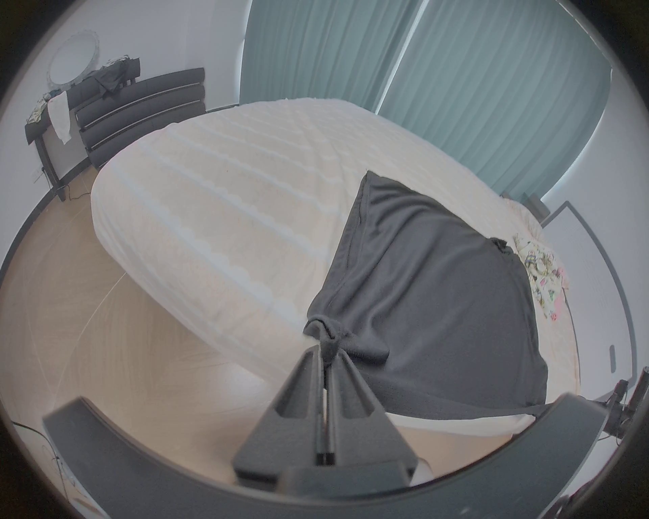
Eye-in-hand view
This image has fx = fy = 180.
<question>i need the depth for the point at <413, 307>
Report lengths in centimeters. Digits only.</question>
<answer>19.7</answer>
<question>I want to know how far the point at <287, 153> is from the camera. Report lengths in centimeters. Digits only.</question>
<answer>32.4</answer>
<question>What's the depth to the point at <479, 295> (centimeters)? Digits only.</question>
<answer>24.6</answer>
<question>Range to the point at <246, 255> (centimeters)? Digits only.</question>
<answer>18.1</answer>
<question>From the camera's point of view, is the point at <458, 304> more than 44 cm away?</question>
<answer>no</answer>
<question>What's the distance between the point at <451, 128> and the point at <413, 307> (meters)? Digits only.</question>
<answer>1.729</answer>
